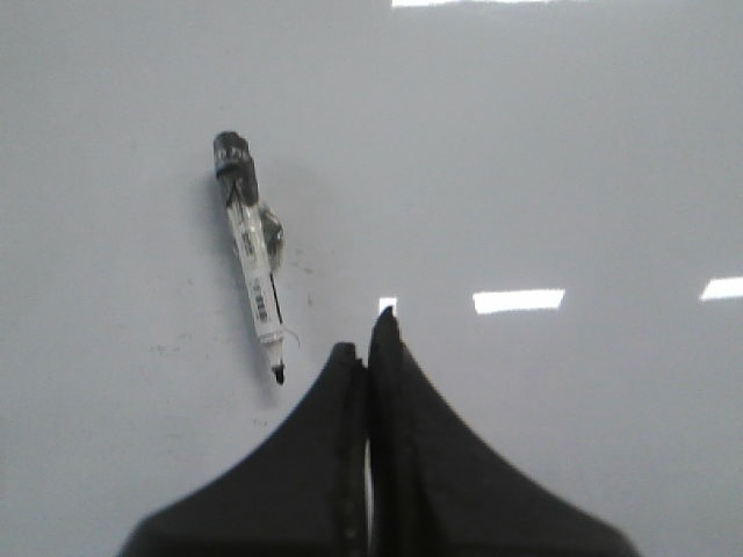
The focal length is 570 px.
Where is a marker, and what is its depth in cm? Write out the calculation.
Position in the image: (233, 161)
Opposite edges: (228, 131), (269, 363)
Apparent size = sqrt((269 - 228)^2 + (363 - 131)^2) = 236 px
True size ≈ 13.0 cm
Distance = focal length * true size / apparent size = 570 * 13.0 / 236 = 31.4 cm
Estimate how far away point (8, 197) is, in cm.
33.4
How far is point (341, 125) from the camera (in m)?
0.351
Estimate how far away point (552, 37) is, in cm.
36.4
